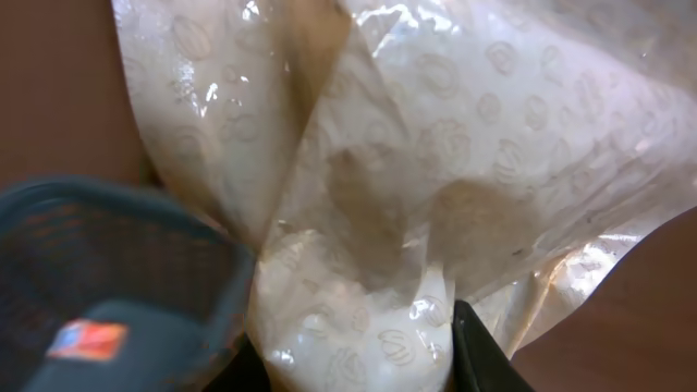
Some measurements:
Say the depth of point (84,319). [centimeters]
52.0 cm.
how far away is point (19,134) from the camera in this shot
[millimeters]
548 mm.
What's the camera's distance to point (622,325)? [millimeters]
768 mm.
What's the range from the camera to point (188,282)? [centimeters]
52.1 cm.
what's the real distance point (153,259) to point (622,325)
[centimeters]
93.8 cm.
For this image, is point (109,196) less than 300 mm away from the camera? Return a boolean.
False
